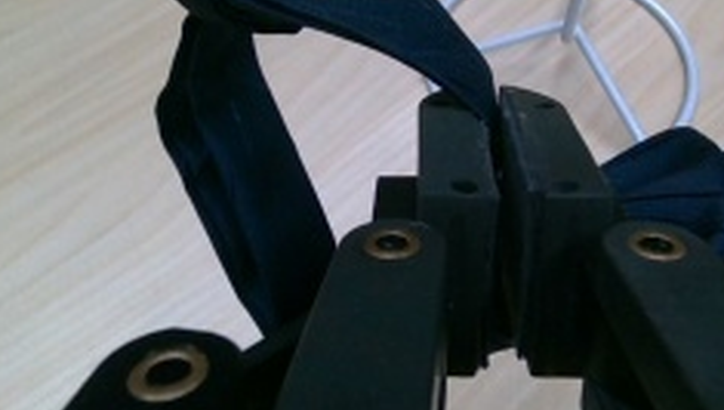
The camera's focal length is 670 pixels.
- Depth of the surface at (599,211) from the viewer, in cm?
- approx. 8.2 cm
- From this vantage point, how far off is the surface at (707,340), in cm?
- approx. 5.9 cm
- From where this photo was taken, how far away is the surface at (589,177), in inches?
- approx. 3.4 in
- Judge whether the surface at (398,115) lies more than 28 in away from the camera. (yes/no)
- no
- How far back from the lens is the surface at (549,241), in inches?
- approx. 3.3 in
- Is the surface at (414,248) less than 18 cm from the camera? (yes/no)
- yes
